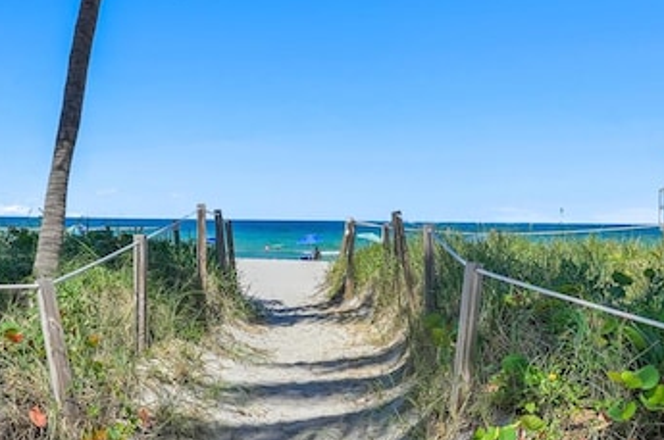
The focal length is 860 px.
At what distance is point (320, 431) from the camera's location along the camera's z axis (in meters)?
6.38

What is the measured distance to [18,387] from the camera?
532 centimetres

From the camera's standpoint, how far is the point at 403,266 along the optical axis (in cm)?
973

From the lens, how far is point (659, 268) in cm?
787

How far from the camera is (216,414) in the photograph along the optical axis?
648 cm

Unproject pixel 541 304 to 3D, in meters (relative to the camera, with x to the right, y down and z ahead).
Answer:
(1.38, 0.56, 5.68)

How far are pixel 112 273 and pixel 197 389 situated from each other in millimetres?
1620

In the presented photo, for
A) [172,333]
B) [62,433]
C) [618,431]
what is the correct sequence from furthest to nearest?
[172,333] → [62,433] → [618,431]

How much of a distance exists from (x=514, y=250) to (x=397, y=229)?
1697 mm

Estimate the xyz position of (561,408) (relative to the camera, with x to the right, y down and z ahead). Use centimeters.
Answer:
(124, 102, 470)

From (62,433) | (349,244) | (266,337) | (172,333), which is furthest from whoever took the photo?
(349,244)

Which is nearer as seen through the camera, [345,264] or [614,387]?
[614,387]

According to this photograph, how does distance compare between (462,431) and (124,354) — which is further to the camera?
(124,354)

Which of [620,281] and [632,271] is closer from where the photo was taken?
[620,281]

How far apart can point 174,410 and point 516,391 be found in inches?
95.4

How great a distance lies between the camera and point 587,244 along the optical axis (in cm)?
1078

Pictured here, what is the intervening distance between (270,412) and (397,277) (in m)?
3.76

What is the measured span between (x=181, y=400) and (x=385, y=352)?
2755mm

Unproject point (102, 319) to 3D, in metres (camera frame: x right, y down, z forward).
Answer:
(-1.74, 0.76, 6.62)

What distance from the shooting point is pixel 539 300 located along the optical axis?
576 centimetres

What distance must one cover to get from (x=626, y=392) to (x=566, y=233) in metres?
9.41

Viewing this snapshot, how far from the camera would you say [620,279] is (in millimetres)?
5400

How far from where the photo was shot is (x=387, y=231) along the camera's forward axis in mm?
11656
